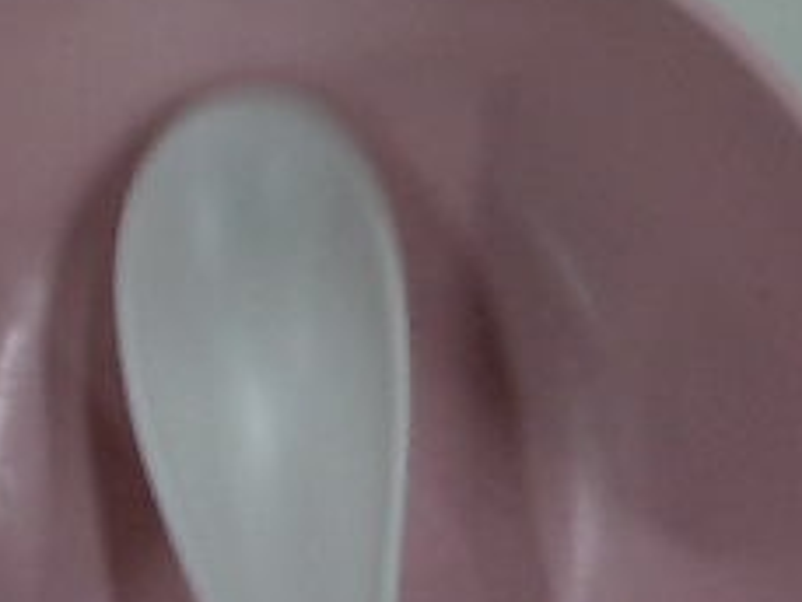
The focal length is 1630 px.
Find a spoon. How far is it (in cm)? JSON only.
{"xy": [264, 285], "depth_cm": 20.9}
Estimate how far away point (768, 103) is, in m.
0.18
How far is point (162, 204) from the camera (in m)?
0.21
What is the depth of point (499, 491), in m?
0.22
